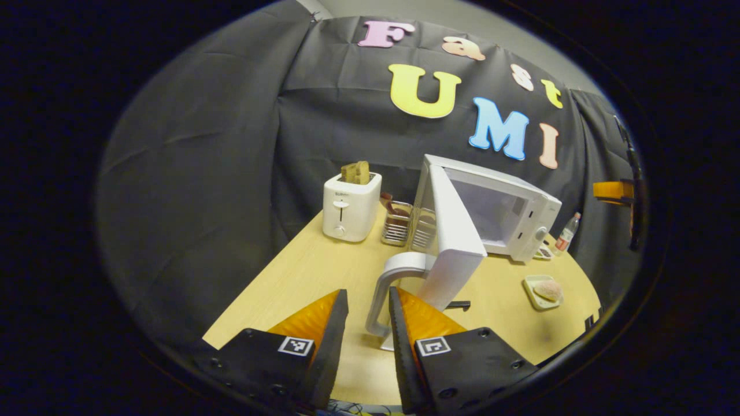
Give the depth of the toaster at <349, 214> relative to the camera. No need to be exact. -> Approximately 18 in.
Using depth, how far is the white microwave at <511, 211> from the toaster at <349, 214>? No need to be exact. -> Approximately 21 in.
Estimate the real-world distance between the spot at <265, 108> and the spot at <321, 93>. No need to be exact. -> Approximately 10 in.
Is the white microwave at <511, 211> nearer the camera than the spot at <487, 105>, or is it the reverse? -> The white microwave at <511, 211>.
Would you say the spot at <499, 264> or the spot at <321, 93> is farther from the camera? -> The spot at <321, 93>.
What distance is the spot at <347, 123> from the camera at? No need to be exact. -> Approximately 28 in.
